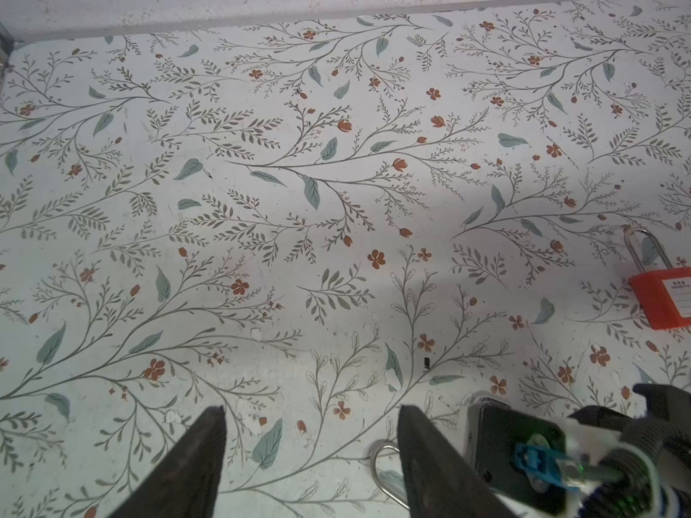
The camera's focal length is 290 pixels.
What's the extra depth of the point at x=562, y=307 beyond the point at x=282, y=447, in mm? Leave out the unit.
68
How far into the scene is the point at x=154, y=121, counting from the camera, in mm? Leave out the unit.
299
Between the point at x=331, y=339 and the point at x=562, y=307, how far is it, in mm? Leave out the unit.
209
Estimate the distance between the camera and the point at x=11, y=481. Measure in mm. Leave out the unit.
181
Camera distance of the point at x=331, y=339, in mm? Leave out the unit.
246
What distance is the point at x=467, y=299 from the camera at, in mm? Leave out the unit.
274
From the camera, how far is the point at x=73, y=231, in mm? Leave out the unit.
247
